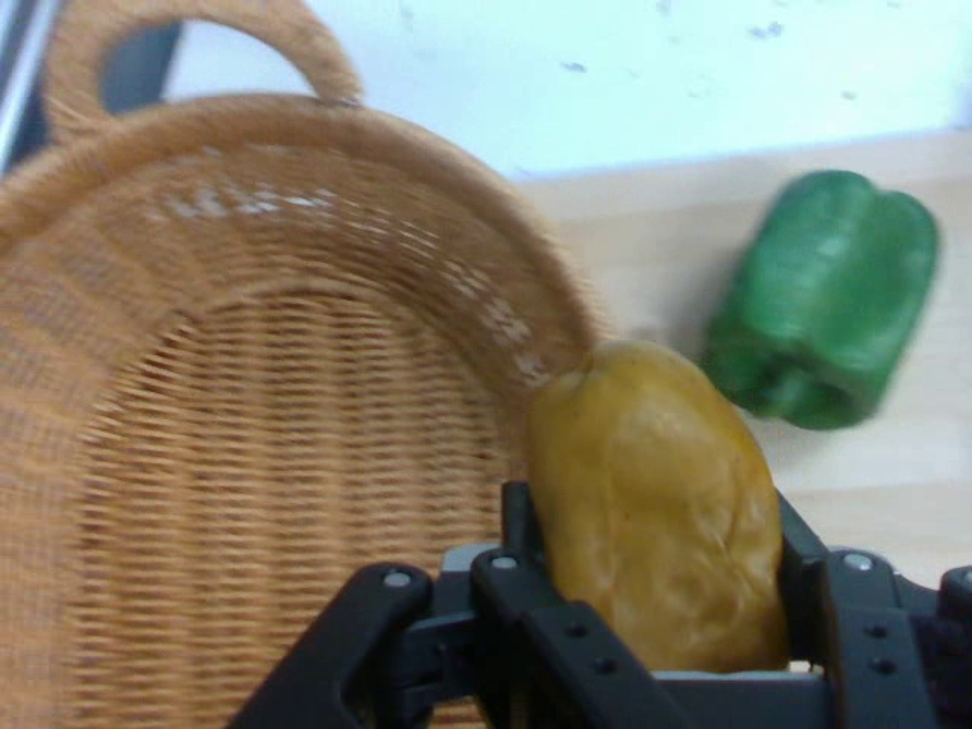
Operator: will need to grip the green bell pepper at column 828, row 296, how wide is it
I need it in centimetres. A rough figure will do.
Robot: Maybe 6 centimetres.
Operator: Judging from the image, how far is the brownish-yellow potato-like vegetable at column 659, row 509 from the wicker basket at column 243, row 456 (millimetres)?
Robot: They're about 250 millimetres apart.
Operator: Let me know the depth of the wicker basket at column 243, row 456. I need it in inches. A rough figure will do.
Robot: That's 14 inches.
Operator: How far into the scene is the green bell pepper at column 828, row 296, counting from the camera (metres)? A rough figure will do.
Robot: Roughly 0.30 metres.
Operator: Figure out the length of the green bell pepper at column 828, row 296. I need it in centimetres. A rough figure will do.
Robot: Around 9 centimetres long.
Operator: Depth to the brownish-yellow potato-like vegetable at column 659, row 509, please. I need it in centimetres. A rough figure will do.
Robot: It's 15 centimetres away.
